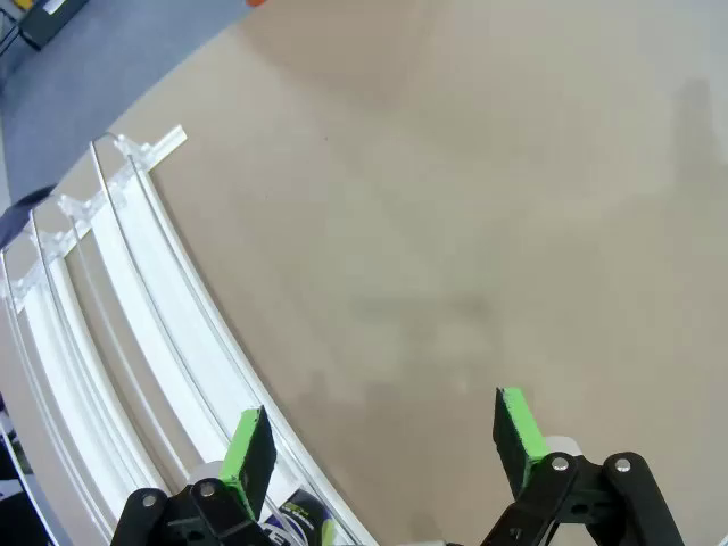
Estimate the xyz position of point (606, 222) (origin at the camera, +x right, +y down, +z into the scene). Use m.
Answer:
(0.153, -0.046, 0.235)

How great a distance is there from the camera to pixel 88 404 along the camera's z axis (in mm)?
265

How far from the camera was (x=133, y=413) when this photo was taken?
0.859 feet

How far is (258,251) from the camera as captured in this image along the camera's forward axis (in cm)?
26.3

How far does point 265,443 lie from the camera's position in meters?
0.125

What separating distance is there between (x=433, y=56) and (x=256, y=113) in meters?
0.137

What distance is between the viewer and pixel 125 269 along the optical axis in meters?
0.274

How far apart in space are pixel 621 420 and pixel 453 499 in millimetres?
118

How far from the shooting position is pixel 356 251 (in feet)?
0.833

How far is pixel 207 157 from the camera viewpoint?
27.7 cm

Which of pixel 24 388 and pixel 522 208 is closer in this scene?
pixel 522 208

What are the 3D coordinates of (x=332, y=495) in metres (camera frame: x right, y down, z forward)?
(-0.024, 0.125, 0.234)

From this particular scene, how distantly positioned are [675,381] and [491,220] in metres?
0.166

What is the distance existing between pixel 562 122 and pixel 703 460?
260 mm

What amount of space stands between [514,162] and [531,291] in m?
0.085

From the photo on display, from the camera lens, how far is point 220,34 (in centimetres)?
29.3

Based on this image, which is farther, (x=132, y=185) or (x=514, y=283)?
(x=132, y=185)

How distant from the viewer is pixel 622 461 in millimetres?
84

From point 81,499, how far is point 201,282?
0.764ft

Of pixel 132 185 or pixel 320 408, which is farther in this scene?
pixel 132 185

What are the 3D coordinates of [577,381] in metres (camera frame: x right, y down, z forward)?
(0.126, 0.054, 0.227)
